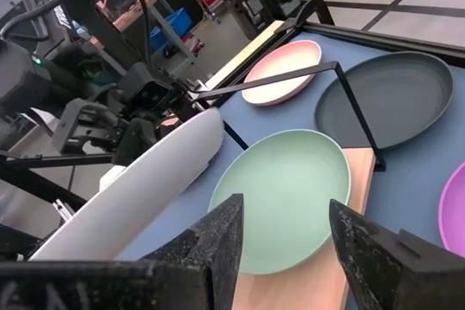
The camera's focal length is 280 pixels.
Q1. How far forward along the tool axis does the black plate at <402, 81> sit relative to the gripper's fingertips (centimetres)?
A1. 33.7 centimetres along the approach axis.

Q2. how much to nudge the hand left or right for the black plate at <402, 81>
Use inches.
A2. Just about 8.3 inches to the right.

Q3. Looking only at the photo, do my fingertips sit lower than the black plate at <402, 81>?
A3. Yes.

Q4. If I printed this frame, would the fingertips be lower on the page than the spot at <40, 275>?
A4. No.

